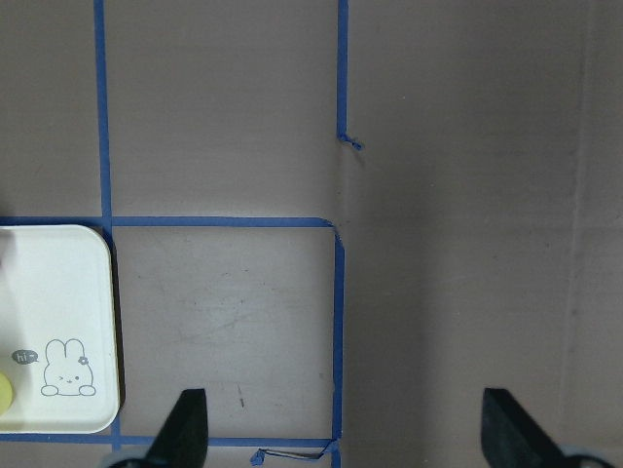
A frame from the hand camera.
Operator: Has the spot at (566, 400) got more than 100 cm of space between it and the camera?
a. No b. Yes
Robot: a
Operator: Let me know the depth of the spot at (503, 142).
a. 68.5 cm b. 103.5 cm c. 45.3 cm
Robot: c
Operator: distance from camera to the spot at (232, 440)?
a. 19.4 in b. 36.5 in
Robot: a
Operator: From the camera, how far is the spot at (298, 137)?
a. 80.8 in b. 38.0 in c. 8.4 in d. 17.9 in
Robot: d
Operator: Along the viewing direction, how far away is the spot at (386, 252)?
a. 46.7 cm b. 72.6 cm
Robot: a
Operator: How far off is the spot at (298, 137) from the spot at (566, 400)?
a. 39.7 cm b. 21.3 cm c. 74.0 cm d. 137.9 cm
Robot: a
